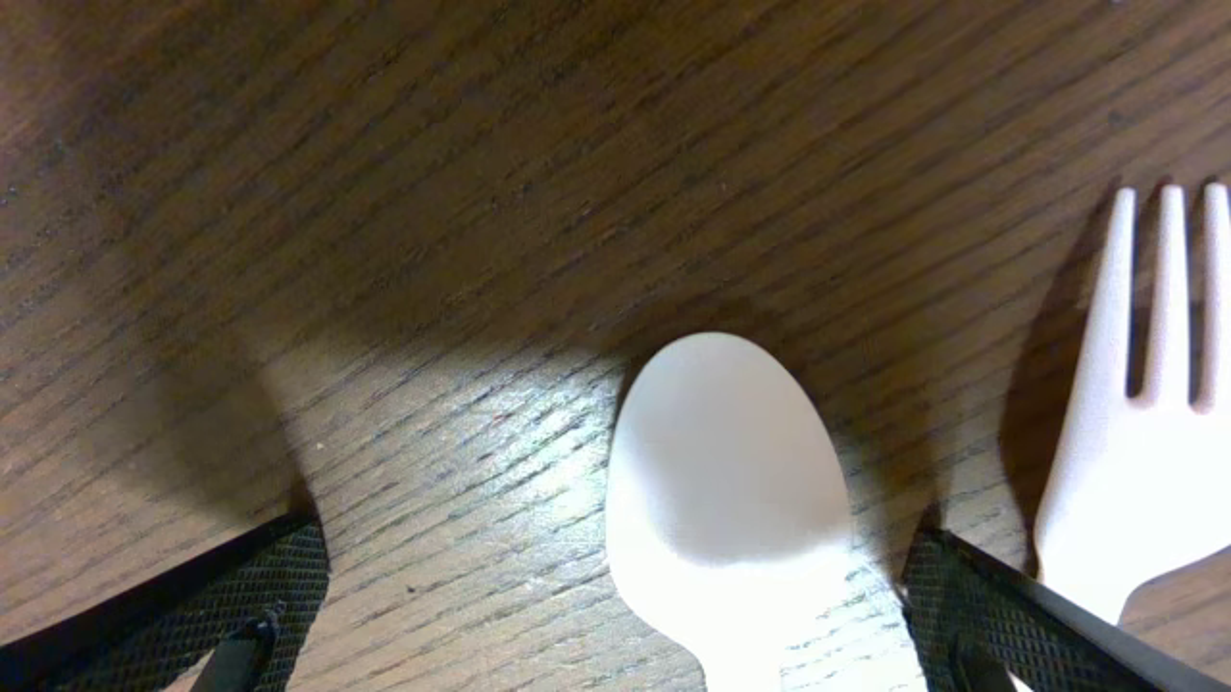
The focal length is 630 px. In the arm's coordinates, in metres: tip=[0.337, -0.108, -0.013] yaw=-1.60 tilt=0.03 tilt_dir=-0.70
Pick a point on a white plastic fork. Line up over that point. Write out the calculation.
White plastic fork: at (1135, 510)
Where the gripper would land: (608, 565)
Offset right in the picture ~ 0.070 m
Offset up in the picture ~ 0.017 m
Picture right, in the arm's axes = (cos(yaw), sin(yaw)) = (cos(-1.60), sin(-1.60)) = (-0.029, -1.000)
Picture up, in the arm's axes = (-sin(yaw), cos(yaw)) = (1.000, -0.029)
Move = offset right * picture right + offset up * picture up = 0.070 * (-0.029, -1.000) + 0.017 * (1.000, -0.029) = (0.015, -0.070) m
Target = tip + move = (0.337, -0.108) + (0.015, -0.070) = (0.352, -0.178) m
Length of the move = sqrt(0.015**2 + (-0.070)**2) = 0.072 m
Lined up before the move (within 0.02 m)? 0.072 >= 0.02, so no
